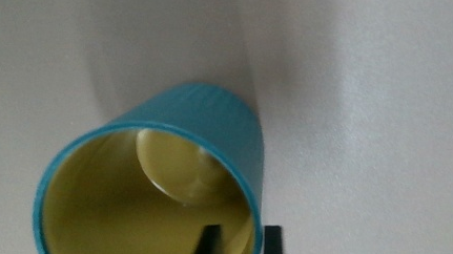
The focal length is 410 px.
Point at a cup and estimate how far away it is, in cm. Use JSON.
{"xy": [126, 198], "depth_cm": 19.7}
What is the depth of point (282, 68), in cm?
22.2
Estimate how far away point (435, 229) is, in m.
0.24
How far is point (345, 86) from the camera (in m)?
0.22
